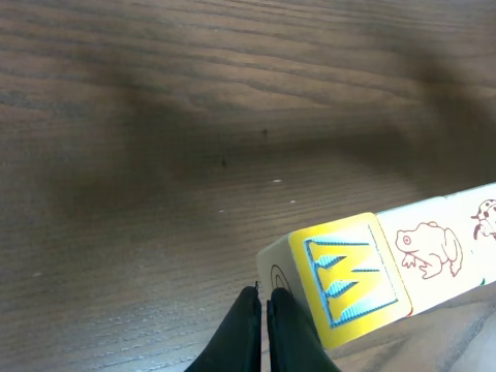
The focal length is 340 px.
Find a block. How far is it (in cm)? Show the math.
Pixel: (333, 256)
Opposite edges: (309, 227), (357, 336)
Span in the image = sqrt((357 - 309)**2 + (336 - 227)**2) = 119 px
True span ~ 3.0 cm
Depth = focal length * true span / span in the image = 340 * 3.0 / 119 = 8.6 cm
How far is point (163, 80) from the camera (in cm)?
21.4
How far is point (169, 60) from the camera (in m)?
0.219
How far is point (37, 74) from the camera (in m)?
0.186
